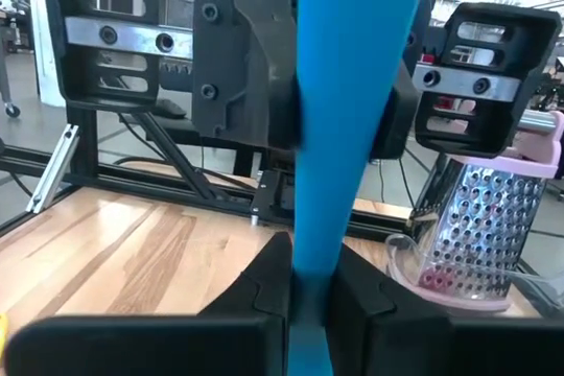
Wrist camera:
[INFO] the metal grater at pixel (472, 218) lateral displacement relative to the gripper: 22.9 centimetres right
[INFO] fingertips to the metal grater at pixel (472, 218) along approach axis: 26.9 centimetres
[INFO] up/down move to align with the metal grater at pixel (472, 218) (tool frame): 11.8 centimetres down
